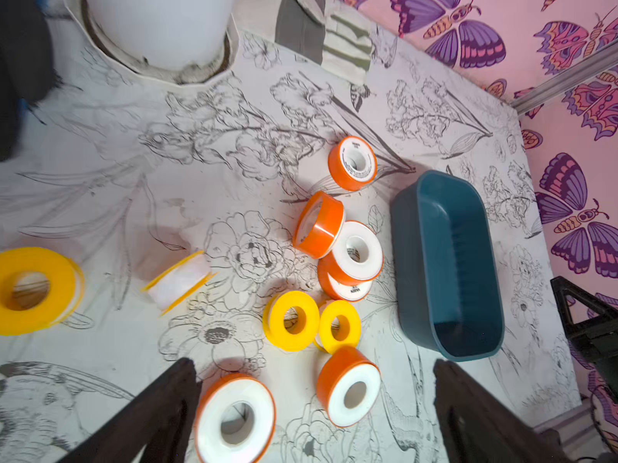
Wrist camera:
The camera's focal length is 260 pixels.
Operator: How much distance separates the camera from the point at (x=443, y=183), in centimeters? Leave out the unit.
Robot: 39.2
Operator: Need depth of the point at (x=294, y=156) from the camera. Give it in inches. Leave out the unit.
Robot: 13.6
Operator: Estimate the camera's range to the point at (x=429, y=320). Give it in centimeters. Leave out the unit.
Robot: 31.8
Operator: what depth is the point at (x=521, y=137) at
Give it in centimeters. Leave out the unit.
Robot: 66.6
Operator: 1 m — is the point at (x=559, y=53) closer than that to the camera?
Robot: Yes
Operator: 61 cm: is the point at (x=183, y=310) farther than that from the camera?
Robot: No
